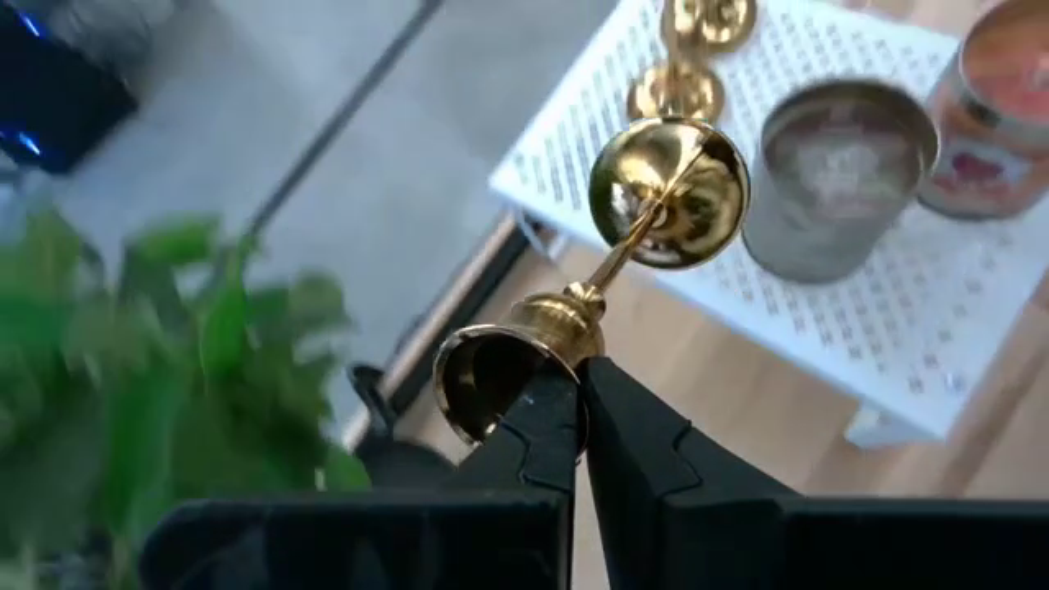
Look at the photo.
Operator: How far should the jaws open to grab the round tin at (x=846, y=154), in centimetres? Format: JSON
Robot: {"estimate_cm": 7.3}
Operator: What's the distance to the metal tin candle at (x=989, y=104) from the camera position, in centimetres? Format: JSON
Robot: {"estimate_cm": 23.0}
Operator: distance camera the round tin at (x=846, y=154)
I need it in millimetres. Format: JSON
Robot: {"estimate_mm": 258}
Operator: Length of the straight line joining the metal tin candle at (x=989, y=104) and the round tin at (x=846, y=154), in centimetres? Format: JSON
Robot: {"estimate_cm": 5.6}
